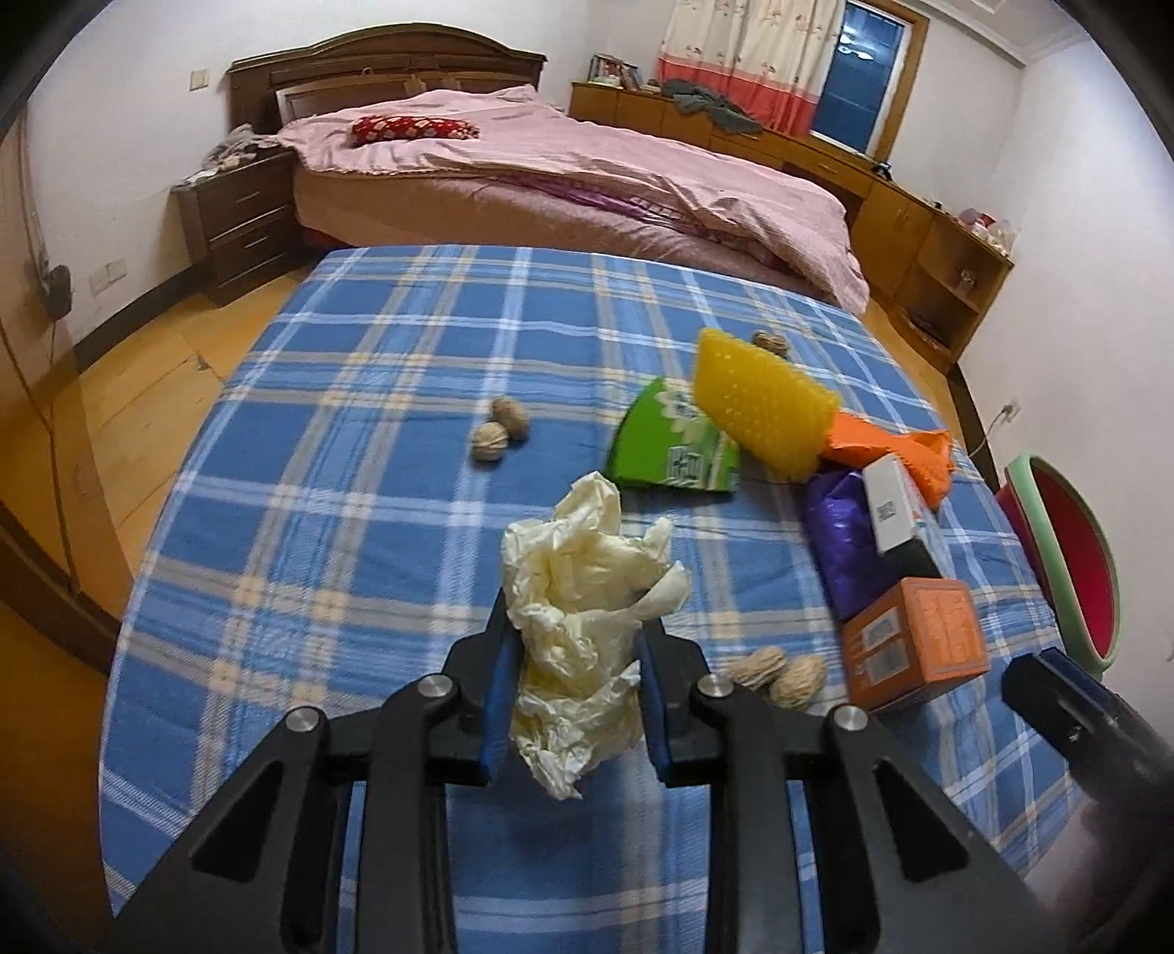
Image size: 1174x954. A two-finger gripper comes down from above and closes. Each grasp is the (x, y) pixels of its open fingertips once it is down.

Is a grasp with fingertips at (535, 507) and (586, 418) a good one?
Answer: No

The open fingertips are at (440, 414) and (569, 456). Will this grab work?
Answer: Yes

